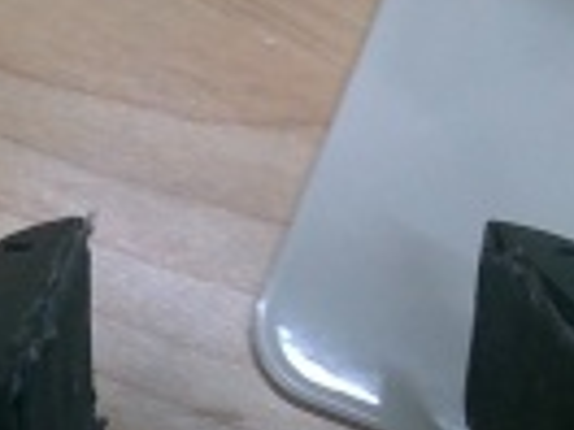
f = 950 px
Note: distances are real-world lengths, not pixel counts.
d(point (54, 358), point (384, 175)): 7 centimeters
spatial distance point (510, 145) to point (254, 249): 4 centimeters
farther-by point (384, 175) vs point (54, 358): 6 centimeters
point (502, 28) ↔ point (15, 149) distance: 8 centimeters
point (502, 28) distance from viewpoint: 15 centimeters
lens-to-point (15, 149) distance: 13 centimeters
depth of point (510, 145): 14 centimeters
